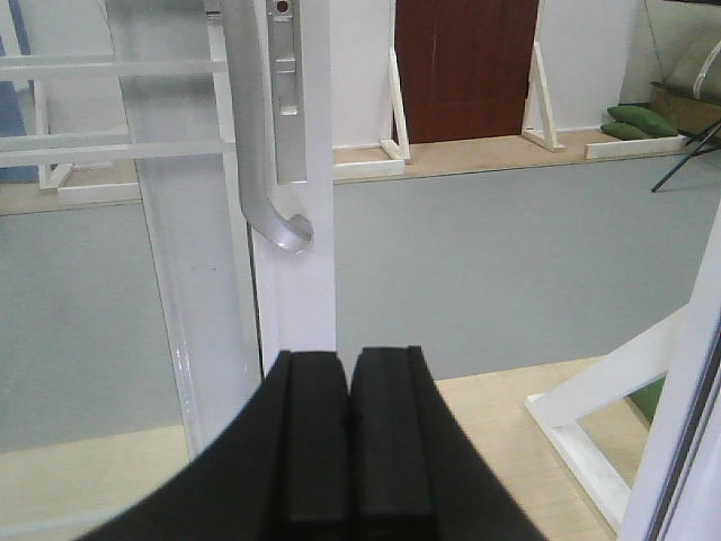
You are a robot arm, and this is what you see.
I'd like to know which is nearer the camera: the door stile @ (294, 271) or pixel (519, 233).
The door stile @ (294, 271) is closer to the camera.
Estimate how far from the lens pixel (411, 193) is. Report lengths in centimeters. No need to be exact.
Maybe 260 centimeters.
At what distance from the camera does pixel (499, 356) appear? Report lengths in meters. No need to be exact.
That's 1.55 meters.
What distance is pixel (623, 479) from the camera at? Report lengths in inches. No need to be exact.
I'd say 46 inches.
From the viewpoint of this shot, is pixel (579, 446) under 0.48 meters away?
Nope
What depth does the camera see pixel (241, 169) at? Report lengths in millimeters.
436 millimeters or so.
